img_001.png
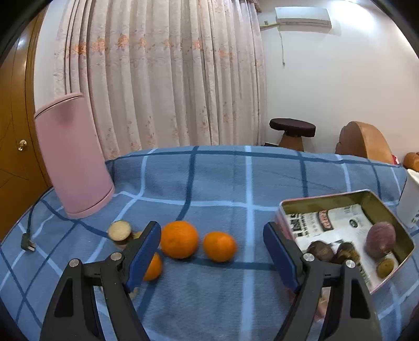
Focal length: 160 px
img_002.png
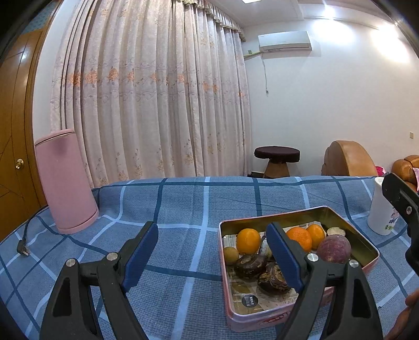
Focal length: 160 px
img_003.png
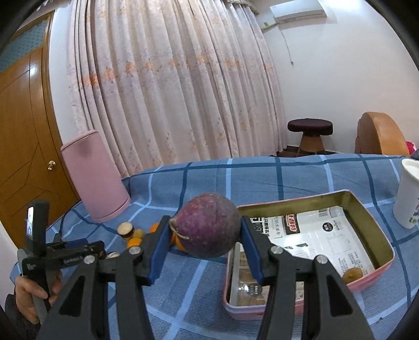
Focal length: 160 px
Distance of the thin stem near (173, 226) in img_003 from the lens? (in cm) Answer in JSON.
{"estimate_cm": 10.6}
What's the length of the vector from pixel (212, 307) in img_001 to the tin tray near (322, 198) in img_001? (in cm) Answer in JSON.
{"estimate_cm": 19.4}
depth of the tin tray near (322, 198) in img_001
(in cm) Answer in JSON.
{"estimate_cm": 18.7}
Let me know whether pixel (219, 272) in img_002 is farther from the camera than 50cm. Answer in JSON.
{"estimate": false}
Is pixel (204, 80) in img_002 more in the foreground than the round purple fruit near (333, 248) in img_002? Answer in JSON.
{"estimate": false}
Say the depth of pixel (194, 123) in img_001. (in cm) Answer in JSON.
{"estimate_cm": 128.7}
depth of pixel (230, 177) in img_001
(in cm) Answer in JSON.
{"estimate_cm": 28.3}
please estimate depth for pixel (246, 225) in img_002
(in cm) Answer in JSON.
{"estimate_cm": 23.4}
